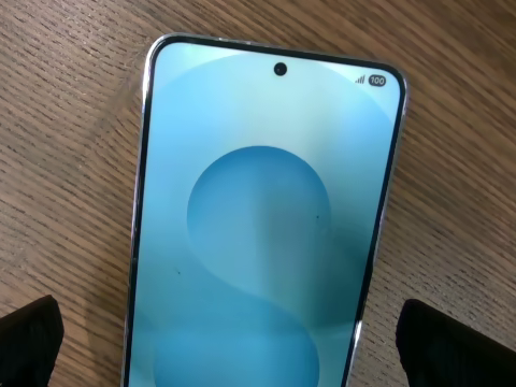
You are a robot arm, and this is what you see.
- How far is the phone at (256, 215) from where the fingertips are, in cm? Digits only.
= 2.9
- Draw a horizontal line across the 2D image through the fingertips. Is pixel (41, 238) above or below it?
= above
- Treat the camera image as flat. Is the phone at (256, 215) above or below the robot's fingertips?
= above
